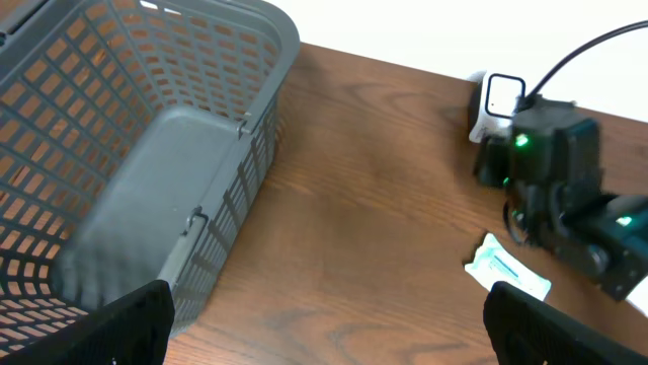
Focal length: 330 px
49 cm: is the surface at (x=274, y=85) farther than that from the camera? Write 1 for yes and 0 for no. 0
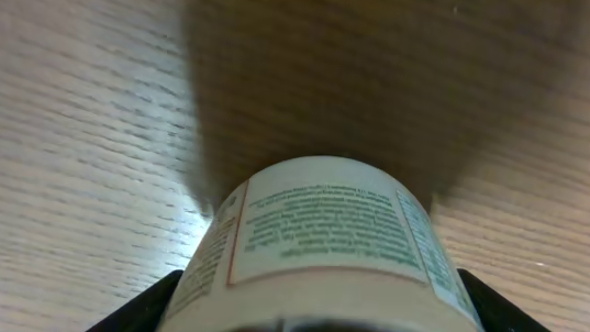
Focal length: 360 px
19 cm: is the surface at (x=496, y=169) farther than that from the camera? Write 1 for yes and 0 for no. 0
